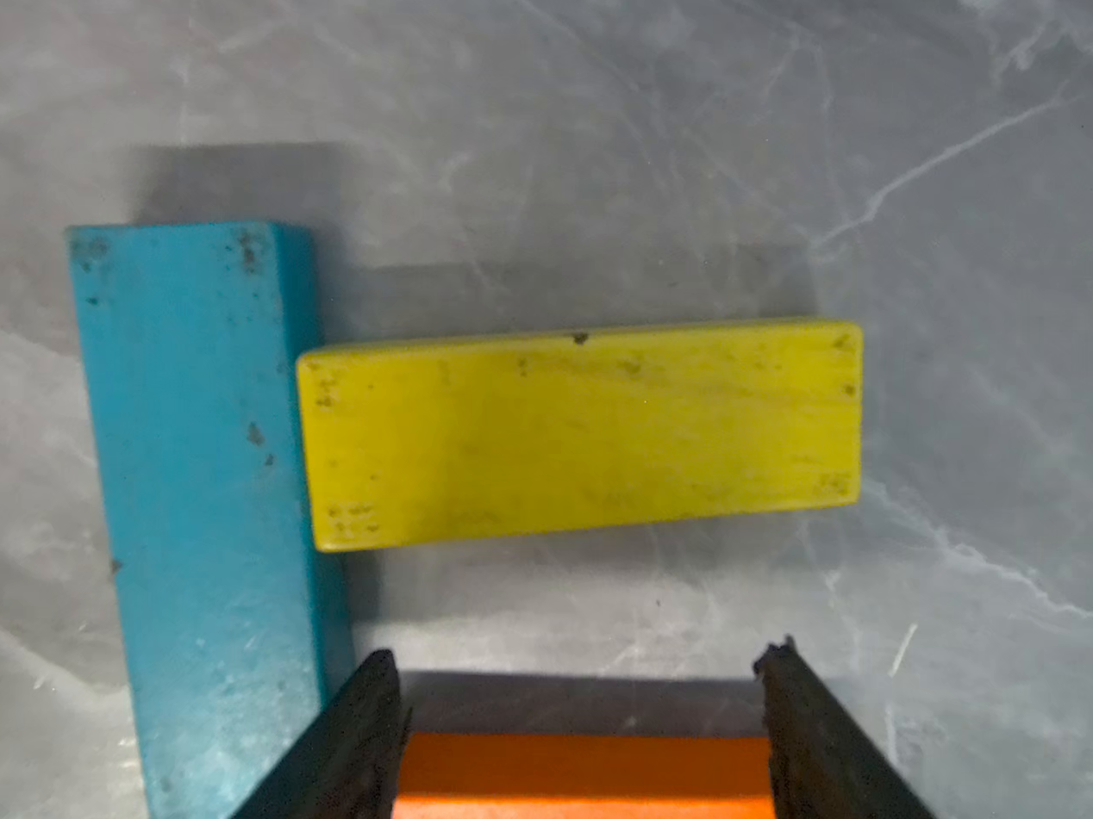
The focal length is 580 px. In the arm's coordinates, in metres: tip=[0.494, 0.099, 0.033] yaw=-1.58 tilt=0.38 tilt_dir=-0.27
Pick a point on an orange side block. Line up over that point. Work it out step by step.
Orange side block: pixel (508, 807)
Spot straight below the gripper: (579, 622)
Offset right in the image ≈ -0.014 m
Offset up in the image ≈ -0.024 m
Image right, in the arm's axes = (cos(yaw), sin(yaw)) = (cos(-1.58), sin(-1.58)) = (-0.009, -1.000)
Image up, in the arm's axes = (-sin(yaw), cos(yaw)) = (1.000, -0.009)
Move = offset right · image right + offset up · image up = -0.014 · (-0.009, -1.000) + (-0.024) · (1.000, -0.009) = (-0.024, 0.014) m
New position = tip + move = (0.494, 0.099) + (-0.024, 0.014) = (0.470, 0.113) m
Length of the move = √((-0.024)² + 0.014²) = 0.028 m
Lined up to begin with (within 0.02 m)? 0.028 ≥ 0.02, so no
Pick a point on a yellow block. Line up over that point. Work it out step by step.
Yellow block: pixel (565, 431)
Spot straight below the gripper: (579, 622)
Offset right in the image ≈ -0.004 m
Offset up in the image ≈ 0.039 m
Image right, in the arm's axes = (cos(yaw), sin(yaw)) = (cos(-1.58), sin(-1.58)) = (-0.009, -1.000)
Image up, in the arm's axes = (-sin(yaw), cos(yaw)) = (1.000, -0.009)
Move = offset right · image right + offset up · image up = -0.004 · (-0.009, -1.000) + 0.039 · (1.000, -0.009) = (0.039, 0.004) m
New position = tip + move = (0.494, 0.099) + (0.039, 0.004) = (0.533, 0.103) m
Length of the move = √(0.039² + 0.004²) = 0.039 m
Lined up to begin with (within 0.02 m)? 0.039 ≥ 0.02, so no
